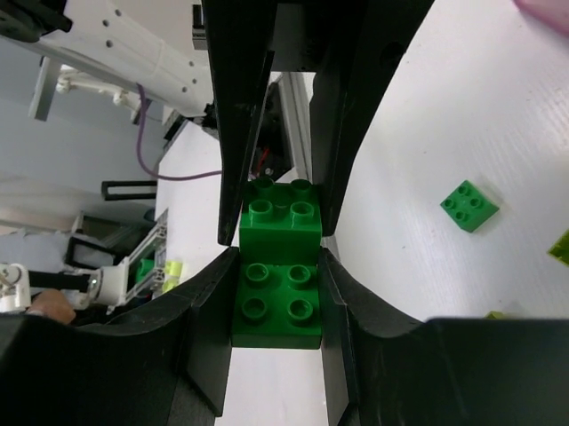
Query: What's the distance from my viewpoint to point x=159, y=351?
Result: 0.059 m.
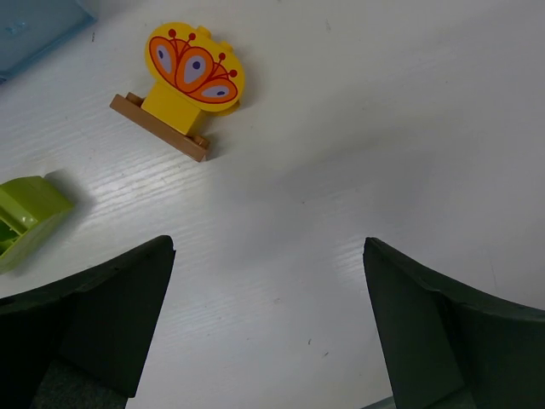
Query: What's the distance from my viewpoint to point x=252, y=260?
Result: 0.254 m.
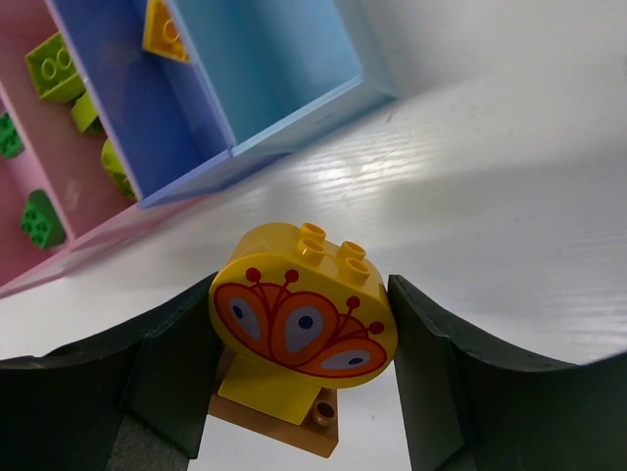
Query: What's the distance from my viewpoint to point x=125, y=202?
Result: 0.300 m.
